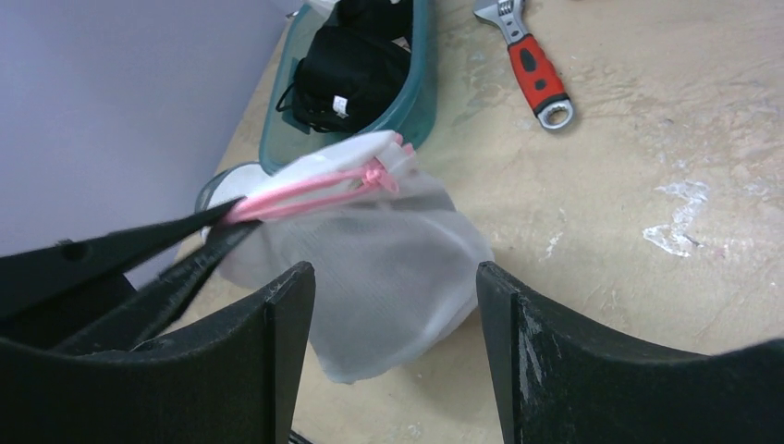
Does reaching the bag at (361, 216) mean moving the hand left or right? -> Left.
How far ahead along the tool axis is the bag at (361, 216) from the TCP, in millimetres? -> 67mm.
